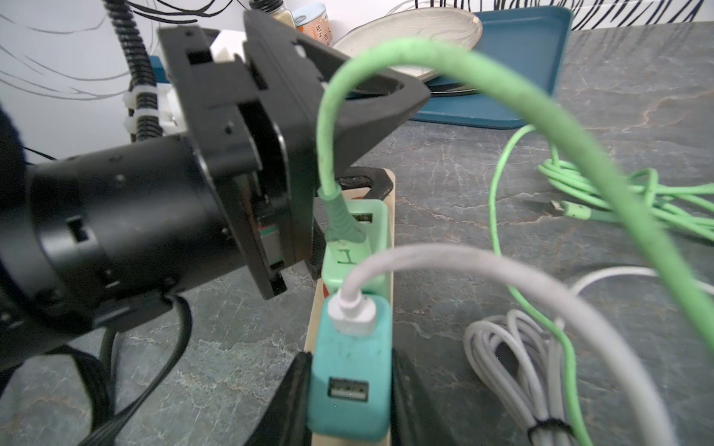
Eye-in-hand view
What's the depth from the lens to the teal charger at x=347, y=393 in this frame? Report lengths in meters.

Approximately 0.072 meters.

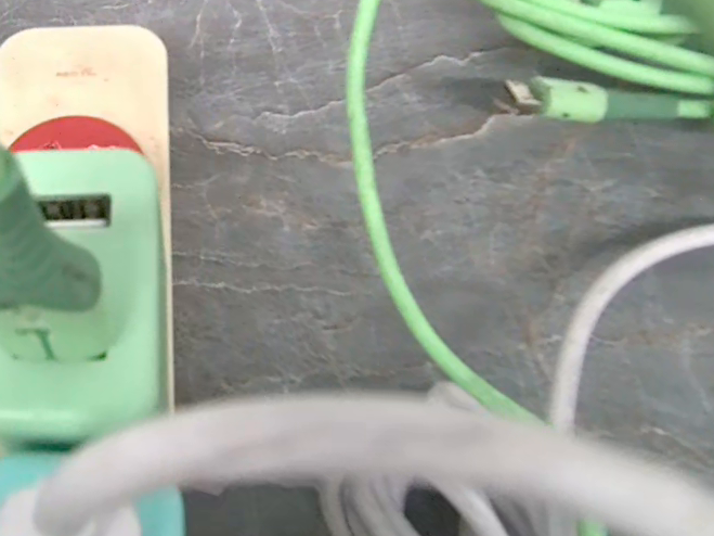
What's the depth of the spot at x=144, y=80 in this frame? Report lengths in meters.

Approximately 0.171 meters.

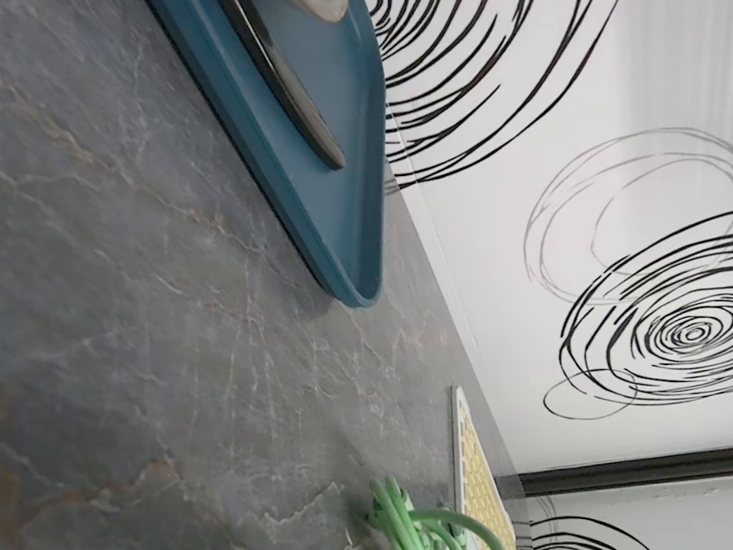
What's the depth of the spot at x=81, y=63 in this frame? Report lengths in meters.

Approximately 0.118 meters.

